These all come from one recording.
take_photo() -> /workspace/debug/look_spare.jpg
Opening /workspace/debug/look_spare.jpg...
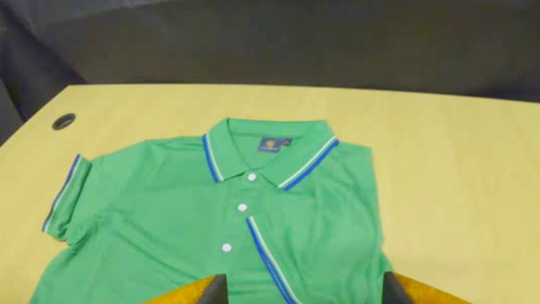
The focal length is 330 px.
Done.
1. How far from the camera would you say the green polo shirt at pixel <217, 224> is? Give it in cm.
33.6
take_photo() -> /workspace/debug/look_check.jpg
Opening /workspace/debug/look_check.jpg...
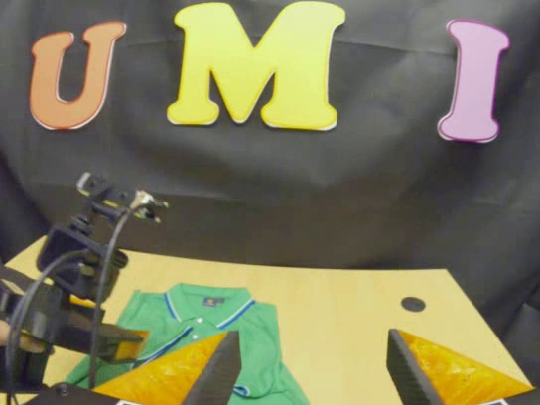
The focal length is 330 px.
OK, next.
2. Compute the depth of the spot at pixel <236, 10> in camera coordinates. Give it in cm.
55.6
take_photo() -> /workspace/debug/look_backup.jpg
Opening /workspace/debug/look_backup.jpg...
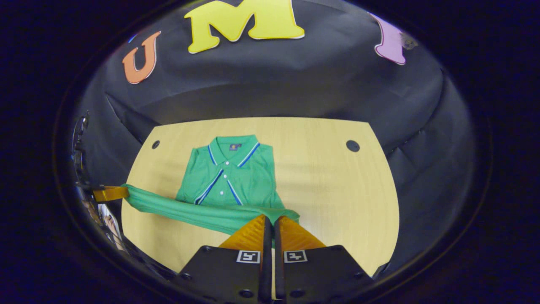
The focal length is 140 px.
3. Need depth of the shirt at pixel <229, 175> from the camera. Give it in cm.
38.0
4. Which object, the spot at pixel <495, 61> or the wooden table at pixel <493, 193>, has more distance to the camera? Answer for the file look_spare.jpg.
spot at pixel <495, 61>
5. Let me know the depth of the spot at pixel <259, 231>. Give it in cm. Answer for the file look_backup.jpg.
10.1
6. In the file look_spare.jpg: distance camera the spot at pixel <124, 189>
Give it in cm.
39.4
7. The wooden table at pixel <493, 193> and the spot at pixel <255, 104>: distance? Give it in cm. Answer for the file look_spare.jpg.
38.1
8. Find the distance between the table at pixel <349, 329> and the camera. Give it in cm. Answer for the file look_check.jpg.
52.5
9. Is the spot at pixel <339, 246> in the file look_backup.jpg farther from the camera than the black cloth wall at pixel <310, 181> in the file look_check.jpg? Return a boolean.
false
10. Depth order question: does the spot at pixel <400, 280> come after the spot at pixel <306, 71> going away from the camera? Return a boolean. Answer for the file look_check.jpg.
true
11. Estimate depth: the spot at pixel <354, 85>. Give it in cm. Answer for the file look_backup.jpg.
33.4
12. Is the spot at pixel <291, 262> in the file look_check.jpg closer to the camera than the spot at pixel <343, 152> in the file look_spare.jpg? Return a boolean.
false
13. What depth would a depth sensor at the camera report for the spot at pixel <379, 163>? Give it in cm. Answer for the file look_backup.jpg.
37.4
